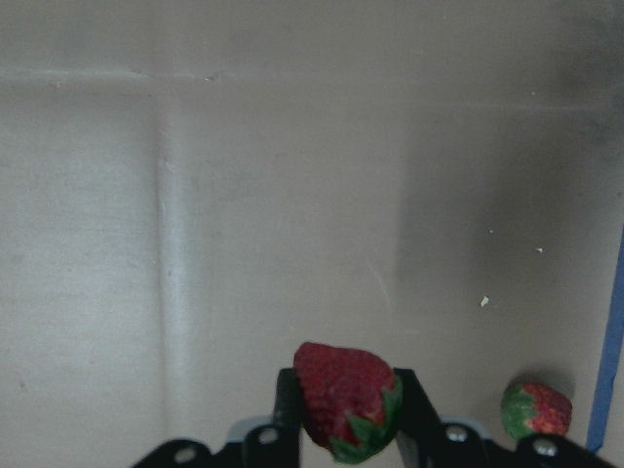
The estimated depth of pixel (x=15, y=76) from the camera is 21.6 cm.
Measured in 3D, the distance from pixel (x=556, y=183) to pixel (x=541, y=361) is 9.7 cm.
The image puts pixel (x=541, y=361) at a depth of 24.8 cm.
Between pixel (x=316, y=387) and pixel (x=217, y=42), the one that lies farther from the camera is pixel (x=217, y=42).
